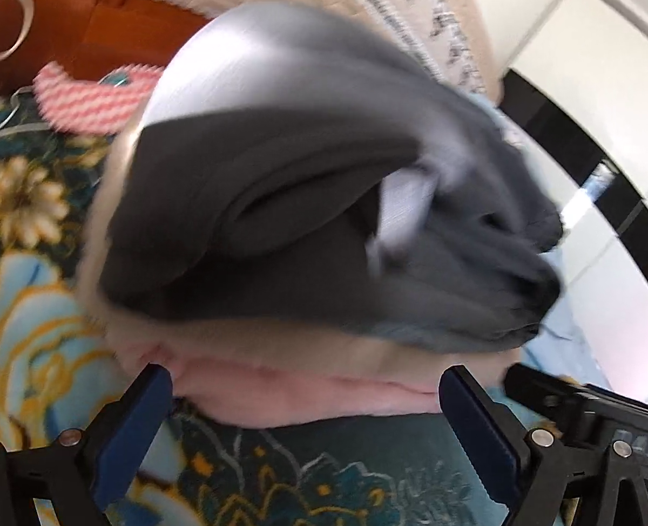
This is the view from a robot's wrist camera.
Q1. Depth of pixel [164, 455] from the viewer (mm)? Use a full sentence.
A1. The camera is separated from pixel [164, 455] by 109 mm.

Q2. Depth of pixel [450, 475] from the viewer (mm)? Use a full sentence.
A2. The camera is separated from pixel [450, 475] by 189 mm.

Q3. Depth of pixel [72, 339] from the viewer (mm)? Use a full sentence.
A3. The camera is separated from pixel [72, 339] by 113 mm.

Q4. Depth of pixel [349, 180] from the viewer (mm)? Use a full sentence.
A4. The camera is separated from pixel [349, 180] by 69 mm.

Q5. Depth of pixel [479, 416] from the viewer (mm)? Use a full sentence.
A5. The camera is separated from pixel [479, 416] by 79 mm.

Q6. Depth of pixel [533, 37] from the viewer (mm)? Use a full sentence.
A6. The camera is separated from pixel [533, 37] by 1238 mm.

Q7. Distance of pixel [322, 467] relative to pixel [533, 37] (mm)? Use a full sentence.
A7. As the crow flies, pixel [533, 37] to pixel [322, 467] is 2087 mm.

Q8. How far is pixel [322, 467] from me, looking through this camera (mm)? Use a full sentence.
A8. The range from the camera to pixel [322, 467] is 152 mm.

